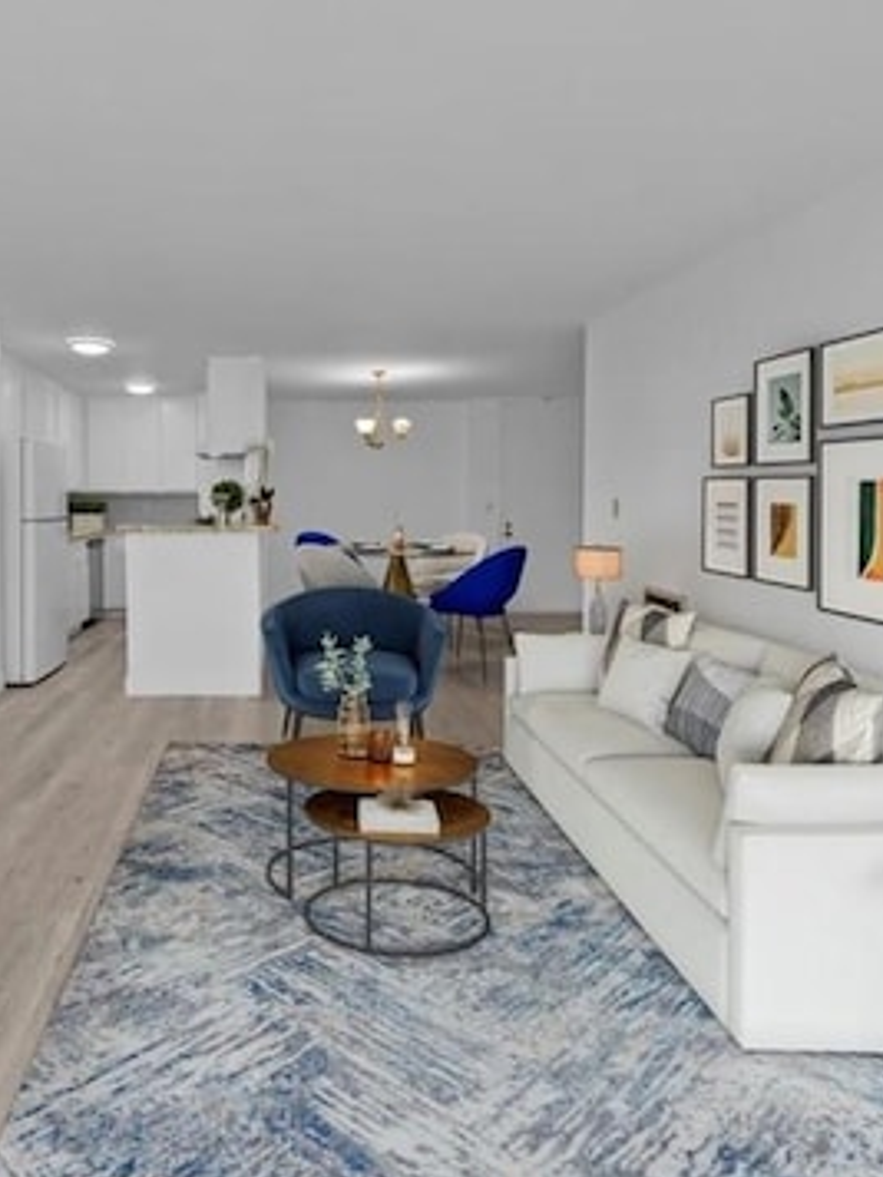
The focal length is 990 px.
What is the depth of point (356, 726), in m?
3.342
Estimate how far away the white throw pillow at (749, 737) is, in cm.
294.1
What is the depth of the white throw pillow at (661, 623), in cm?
413.7
